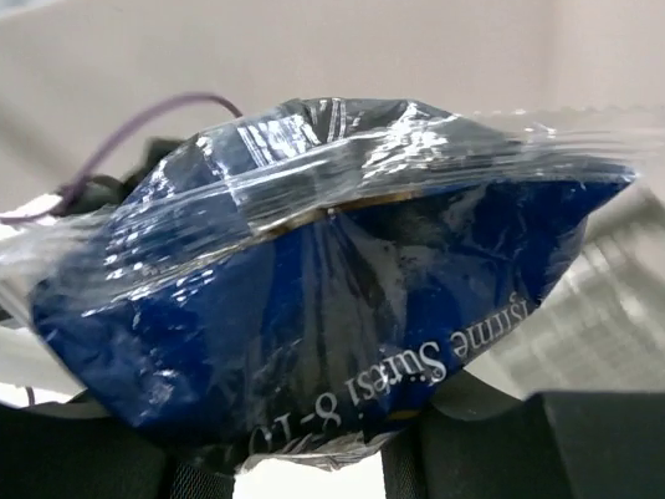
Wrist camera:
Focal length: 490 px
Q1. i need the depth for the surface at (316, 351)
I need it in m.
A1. Looks like 0.074 metres.

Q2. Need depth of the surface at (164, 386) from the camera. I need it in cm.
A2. 6.8 centimetres from the camera.

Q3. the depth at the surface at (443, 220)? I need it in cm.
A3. 8.0 centimetres.

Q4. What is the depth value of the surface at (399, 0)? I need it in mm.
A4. Depth: 684 millimetres.

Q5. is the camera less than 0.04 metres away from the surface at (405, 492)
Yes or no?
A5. no

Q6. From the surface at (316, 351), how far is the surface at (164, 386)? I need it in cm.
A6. My estimate is 2.2 centimetres.

